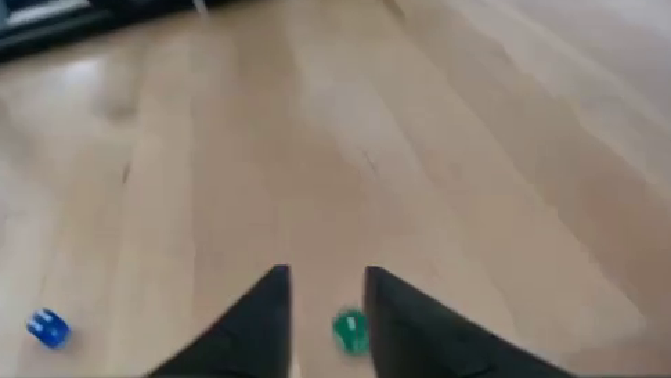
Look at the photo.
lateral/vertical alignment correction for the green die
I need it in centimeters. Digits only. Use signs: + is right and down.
(1.5, 6.2)

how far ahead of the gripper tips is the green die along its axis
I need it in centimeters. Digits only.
7.3

